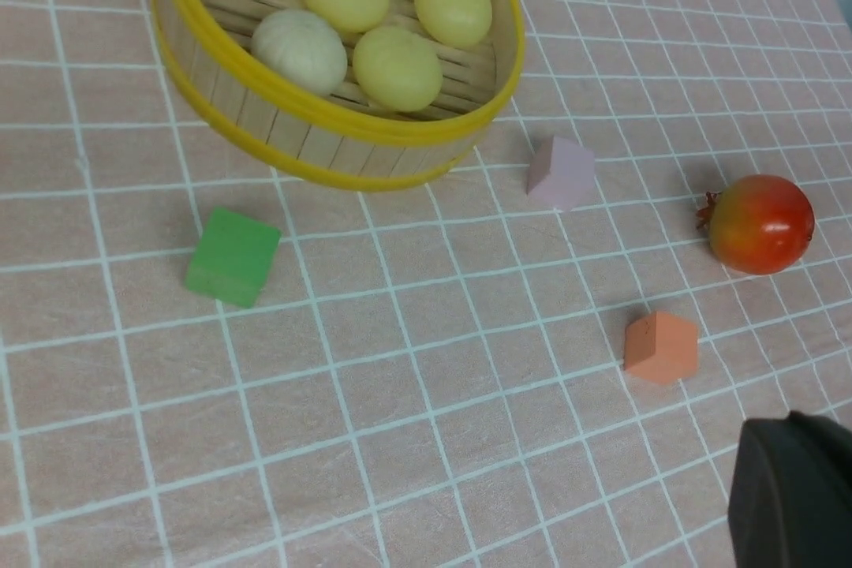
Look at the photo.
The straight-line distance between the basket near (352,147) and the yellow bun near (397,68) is 5 cm.
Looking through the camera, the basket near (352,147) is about 40 cm away.
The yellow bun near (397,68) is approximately 5 cm in width.
